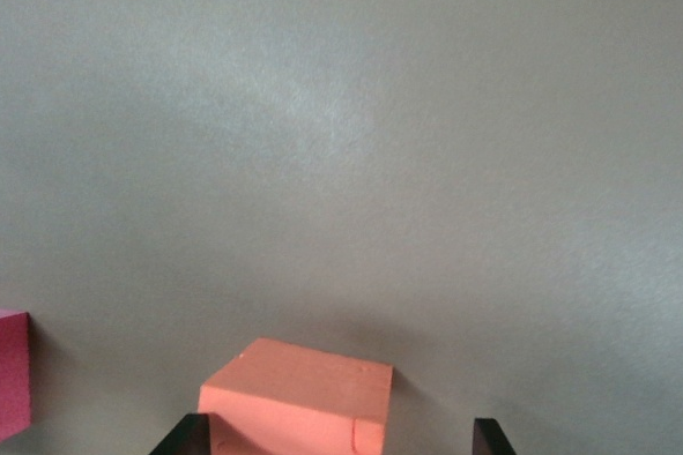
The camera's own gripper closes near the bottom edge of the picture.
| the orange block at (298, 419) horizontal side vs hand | left |
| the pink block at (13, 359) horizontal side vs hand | left |
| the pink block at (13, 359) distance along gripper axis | 4.8 centimeters |
